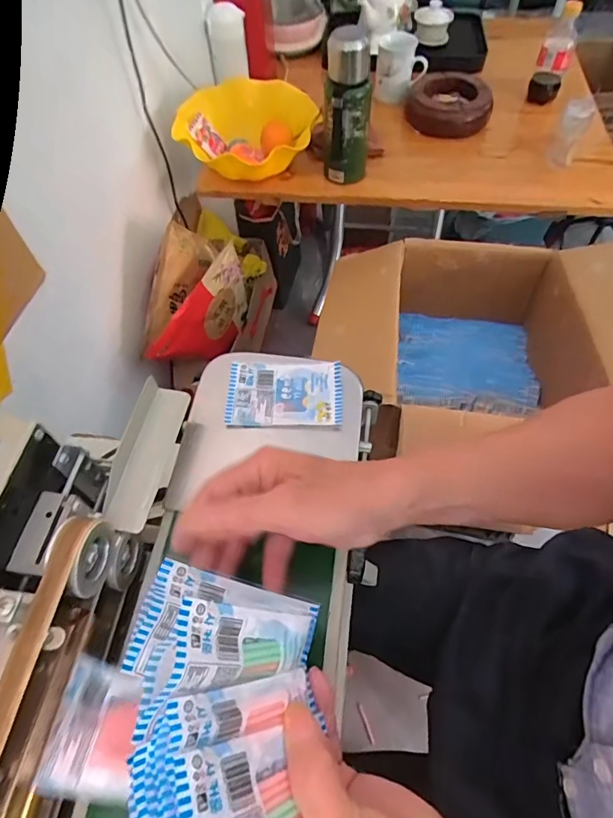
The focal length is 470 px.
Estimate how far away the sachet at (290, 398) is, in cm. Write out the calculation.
Edges: (226, 395), (342, 395)
Actual size: about 10.8 cm
Apparent size = 342 - 226 = 116 px
Distance from the camera = focal length * actual size / apparent size = 470 * 10.8 / 116 = 43.8 cm
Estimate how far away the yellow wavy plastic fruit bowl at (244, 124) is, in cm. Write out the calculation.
Edges: (170, 129), (312, 129)
Actual size: about 26.8 cm
Apparent size = 312 - 170 = 142 px
Distance from the camera = focal length * actual size / apparent size = 470 * 26.8 / 142 = 88.7 cm
